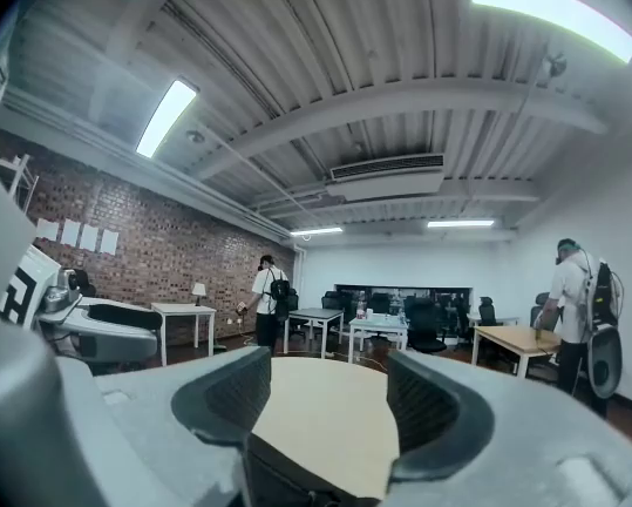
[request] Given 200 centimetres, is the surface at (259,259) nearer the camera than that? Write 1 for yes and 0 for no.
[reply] 0
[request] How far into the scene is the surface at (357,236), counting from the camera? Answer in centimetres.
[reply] 424.2 centimetres
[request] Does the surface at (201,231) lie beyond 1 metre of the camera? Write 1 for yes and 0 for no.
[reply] 1
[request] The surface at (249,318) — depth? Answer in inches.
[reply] 148.3 inches
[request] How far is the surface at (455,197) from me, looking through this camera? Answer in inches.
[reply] 88.9 inches
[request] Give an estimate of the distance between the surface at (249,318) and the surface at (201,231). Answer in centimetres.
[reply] 212.6 centimetres
